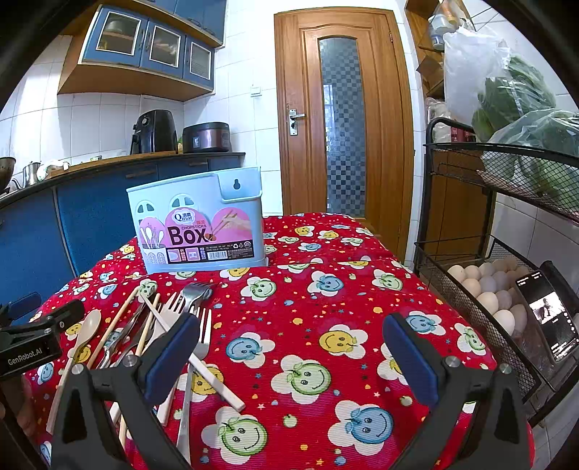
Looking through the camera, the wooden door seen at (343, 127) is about 119.9 centimeters away.
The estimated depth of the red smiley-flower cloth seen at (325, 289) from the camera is 23.3 centimeters.
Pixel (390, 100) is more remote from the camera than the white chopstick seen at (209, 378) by 91.7 centimeters.
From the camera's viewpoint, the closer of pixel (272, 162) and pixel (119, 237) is pixel (119, 237).
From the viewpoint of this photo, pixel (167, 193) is 24.0 centimeters away.
